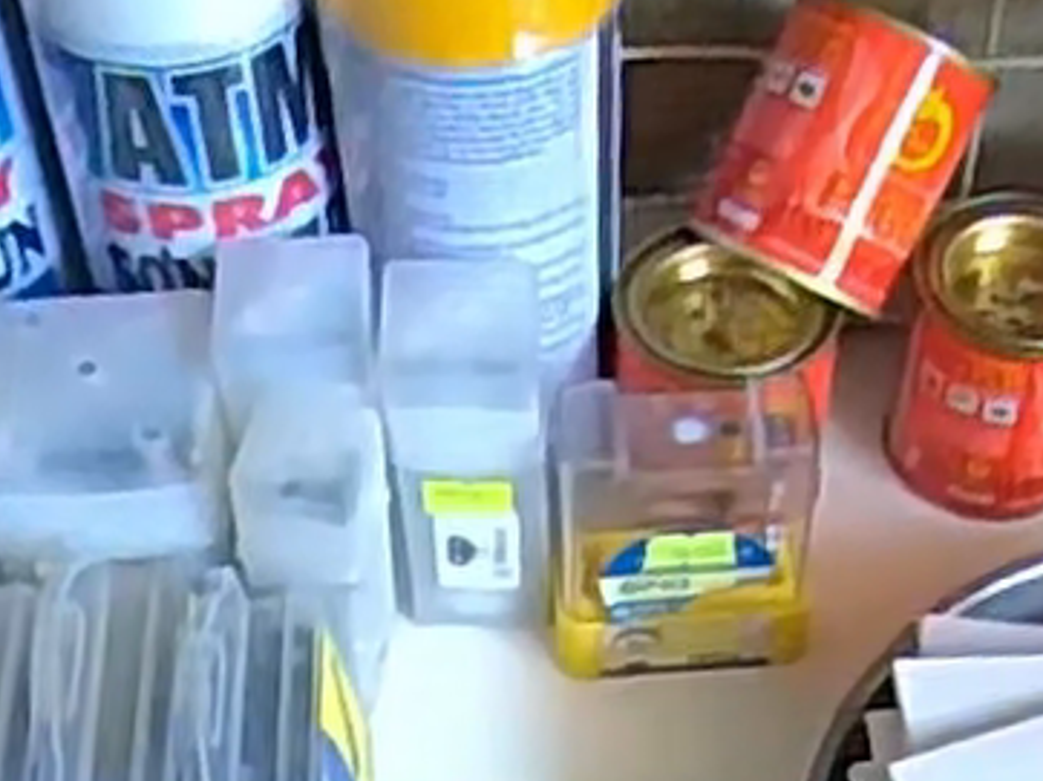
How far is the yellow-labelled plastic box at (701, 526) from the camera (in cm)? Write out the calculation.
Edges: (684, 392), (684, 670)
Physical span ~ 6.7 cm
Span in the image = 670 - 392 = 278 px
Focal length ~ 2050 px
Distance = focal length * physical span / span in the image = 2050 * 6.7 / 278 = 49.4 cm
